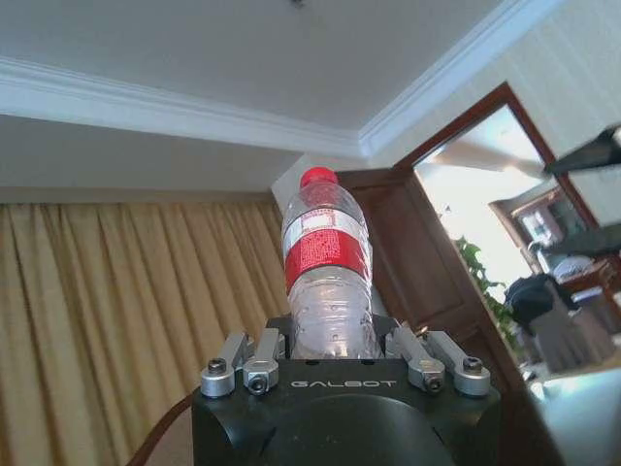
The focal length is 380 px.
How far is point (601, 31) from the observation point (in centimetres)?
198.8

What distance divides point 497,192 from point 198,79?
78.71 inches

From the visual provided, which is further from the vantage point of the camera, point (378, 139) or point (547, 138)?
point (378, 139)

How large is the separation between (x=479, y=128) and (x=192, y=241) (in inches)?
82.54

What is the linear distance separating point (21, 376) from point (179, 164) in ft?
4.150

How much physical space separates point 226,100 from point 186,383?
64.51 inches

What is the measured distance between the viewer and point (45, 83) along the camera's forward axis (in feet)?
5.164

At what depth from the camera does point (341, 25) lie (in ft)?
6.374

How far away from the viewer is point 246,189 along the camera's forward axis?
280.9 centimetres

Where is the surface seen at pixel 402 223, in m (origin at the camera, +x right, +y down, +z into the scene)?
(0.596, -0.091, 2.543)

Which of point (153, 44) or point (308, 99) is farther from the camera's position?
point (308, 99)

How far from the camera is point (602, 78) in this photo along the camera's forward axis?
2.000 meters

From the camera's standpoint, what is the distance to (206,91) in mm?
2042

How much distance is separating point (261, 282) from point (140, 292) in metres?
0.905

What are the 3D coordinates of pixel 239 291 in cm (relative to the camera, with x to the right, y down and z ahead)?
(-52.5, 38.9, 273.8)

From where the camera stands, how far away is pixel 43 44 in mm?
1477

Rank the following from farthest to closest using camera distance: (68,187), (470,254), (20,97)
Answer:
1. (470,254)
2. (68,187)
3. (20,97)

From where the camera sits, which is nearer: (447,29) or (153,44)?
(153,44)

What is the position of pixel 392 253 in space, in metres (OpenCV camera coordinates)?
(0.496, 0.102, 2.373)

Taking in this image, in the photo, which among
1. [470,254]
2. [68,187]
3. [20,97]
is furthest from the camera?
[470,254]

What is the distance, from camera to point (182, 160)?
215.3 centimetres

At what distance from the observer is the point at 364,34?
6.779 ft

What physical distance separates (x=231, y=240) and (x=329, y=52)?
4.854 feet
